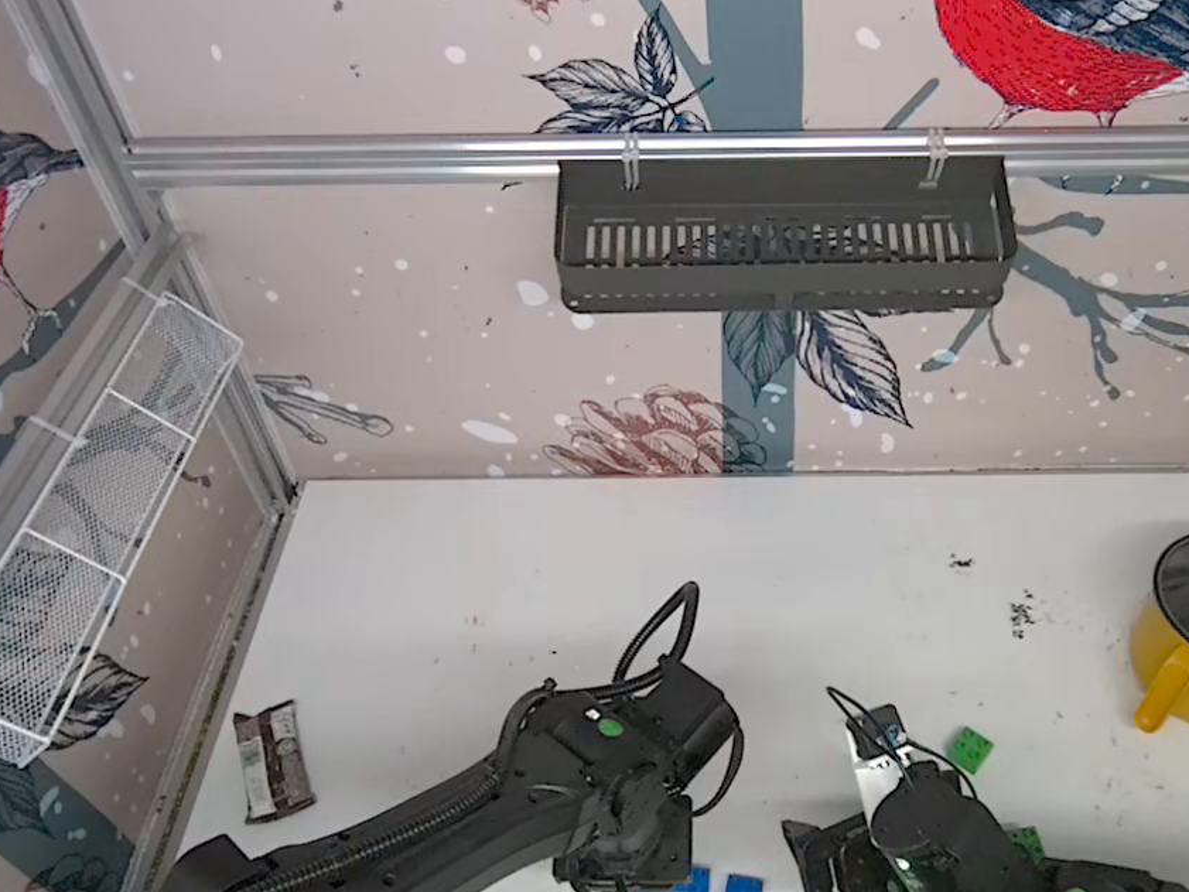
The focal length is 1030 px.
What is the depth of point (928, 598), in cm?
111.8
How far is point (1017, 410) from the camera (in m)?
1.211
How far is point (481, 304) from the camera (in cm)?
109.6
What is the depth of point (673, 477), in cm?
127.2
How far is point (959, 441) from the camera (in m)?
1.238
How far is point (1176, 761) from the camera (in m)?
0.994
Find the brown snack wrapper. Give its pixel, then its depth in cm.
(272, 759), 98.2 cm
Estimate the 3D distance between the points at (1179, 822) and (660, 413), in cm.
69.7
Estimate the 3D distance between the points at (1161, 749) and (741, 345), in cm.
60.1
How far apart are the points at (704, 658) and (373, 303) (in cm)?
51.2
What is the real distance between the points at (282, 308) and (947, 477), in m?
0.781
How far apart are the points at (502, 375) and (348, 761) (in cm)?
45.8
